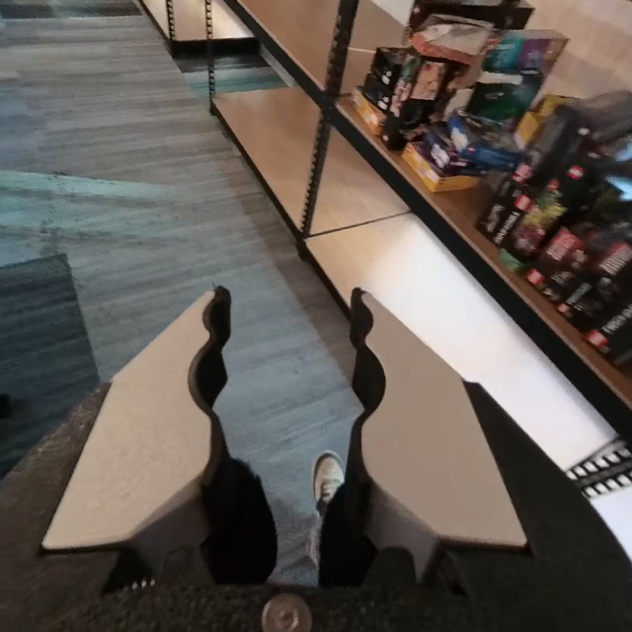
[request] Distance, pixel x=224, y=487 to pixel x=225, y=576?
A: 0.412 metres B: 0.261 metres C: 0.650 metres D: 0.166 metres
[reply] C
[request] By what amount is pixel x=225, y=576 deeper than pixel x=420, y=344?
A: 0.482 metres B: 0.711 metres C: 1.552 metres D: 1.051 metres
[reply] A
[request] Pixel x=427, y=491: more than 0.1 metres from the lens or not?
A: No B: Yes
[reply] A
[request] Please compare pixel x=537, y=386 and pixel x=226, y=533 and say which is nearer to the camera.
A: pixel x=226, y=533 B: pixel x=537, y=386
[reply] A
[request] depth of pixel x=475, y=47
A: 1.018 metres B: 0.690 metres
[reply] A
[request] Pixel x=224, y=487 is how far from the camera?
A: 0.020 metres B: 0.070 metres C: 0.037 metres
[reply] B
[request] Estimate the distance that separates pixel x=475, y=47 and pixel x=226, y=533.
A: 1.163 metres B: 1.769 metres C: 2.691 metres
[reply] A
[request] Using depth, how far is pixel x=427, y=491 from pixel x=420, y=344?
A: 0.046 metres B: 0.030 metres
[reply] A
